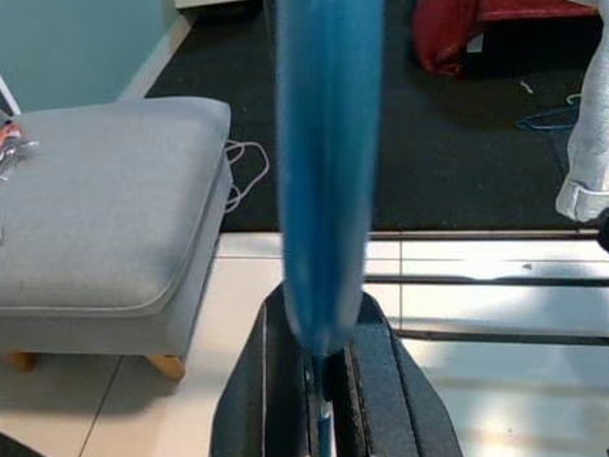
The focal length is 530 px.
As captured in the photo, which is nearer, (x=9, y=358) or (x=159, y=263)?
(x=159, y=263)

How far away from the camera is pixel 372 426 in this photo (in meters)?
0.07

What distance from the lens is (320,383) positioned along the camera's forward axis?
81mm

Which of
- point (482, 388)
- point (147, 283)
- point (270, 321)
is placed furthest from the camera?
point (482, 388)

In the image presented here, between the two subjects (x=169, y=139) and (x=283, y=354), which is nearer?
(x=283, y=354)

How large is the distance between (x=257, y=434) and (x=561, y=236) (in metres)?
1.25

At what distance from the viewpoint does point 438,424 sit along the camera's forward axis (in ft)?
0.24

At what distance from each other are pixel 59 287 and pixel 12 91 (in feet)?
2.40

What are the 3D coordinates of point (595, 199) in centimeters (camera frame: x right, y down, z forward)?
(21.7, -2.2, 41.4)

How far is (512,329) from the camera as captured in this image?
1.02 meters

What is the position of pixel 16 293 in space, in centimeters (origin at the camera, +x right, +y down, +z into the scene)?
(-42.8, 9.7, 76.5)

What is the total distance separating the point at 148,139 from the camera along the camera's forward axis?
98.7 centimetres

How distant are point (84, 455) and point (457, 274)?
0.81 metres

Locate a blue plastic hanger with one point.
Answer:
(328, 111)

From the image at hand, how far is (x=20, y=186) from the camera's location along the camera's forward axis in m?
0.92

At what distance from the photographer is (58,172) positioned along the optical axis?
0.94m

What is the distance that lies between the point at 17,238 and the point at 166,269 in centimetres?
26.4

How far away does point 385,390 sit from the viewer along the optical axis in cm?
7.6
